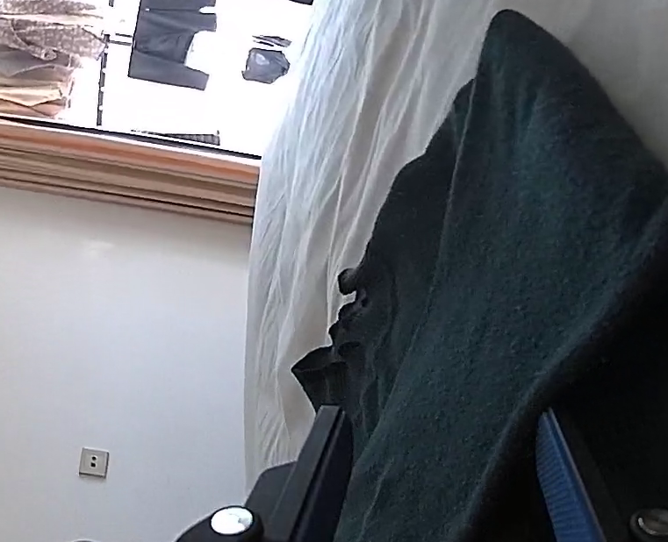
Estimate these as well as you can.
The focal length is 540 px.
3D distance between the spot at (x=229, y=96) and the spot at (x=149, y=297):
159cm
depth at the spot at (x=24, y=217):
248cm
less depth (the spot at (x=609, y=420) vs the spot at (x=266, y=8)):
the spot at (x=609, y=420)
viewer distance to the spot at (x=229, y=96):
333cm
the spot at (x=362, y=305) depth (from camera):
35cm
the spot at (x=2, y=240) camera distance:
230cm
depth to the spot at (x=149, y=297):
231cm
